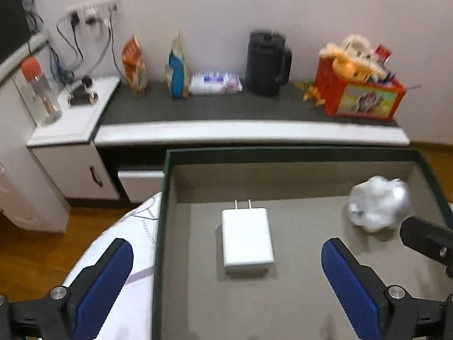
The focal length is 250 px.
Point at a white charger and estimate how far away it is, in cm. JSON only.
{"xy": [247, 248], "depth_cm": 18.7}
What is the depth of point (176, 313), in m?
0.169
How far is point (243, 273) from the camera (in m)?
0.196
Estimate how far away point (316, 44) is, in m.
0.860
